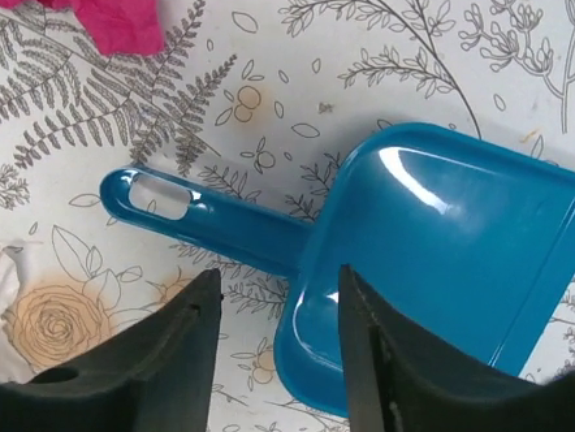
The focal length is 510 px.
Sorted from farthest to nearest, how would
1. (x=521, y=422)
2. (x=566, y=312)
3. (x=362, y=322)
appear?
(x=566, y=312) → (x=362, y=322) → (x=521, y=422)

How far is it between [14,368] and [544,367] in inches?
8.96

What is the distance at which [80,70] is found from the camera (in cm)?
18.8

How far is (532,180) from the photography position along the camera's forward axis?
0.643 feet

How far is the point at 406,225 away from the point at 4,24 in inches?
6.58

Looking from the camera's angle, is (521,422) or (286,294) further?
(286,294)

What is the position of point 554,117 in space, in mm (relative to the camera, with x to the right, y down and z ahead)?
(103, -38, 196)

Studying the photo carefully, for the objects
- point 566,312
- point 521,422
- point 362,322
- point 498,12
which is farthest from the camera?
point 566,312

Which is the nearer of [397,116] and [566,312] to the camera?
[397,116]

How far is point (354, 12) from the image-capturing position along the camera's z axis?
0.608ft

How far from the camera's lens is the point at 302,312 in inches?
7.96

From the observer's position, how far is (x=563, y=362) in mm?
221

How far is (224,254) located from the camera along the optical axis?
19.6 cm

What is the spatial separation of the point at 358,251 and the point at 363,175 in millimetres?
30

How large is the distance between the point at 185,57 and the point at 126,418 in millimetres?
151

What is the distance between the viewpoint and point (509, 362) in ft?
0.696

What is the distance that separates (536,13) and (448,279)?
0.105 meters

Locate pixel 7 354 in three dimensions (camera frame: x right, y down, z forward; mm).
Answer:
(-116, 57, 208)

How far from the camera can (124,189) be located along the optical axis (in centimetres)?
19.7

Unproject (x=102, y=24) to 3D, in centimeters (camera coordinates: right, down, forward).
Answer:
(-6.2, -6.4, 16.9)

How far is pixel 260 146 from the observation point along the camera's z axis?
0.644 feet

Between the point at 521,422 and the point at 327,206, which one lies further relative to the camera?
the point at 327,206

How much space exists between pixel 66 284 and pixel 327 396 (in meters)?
0.114
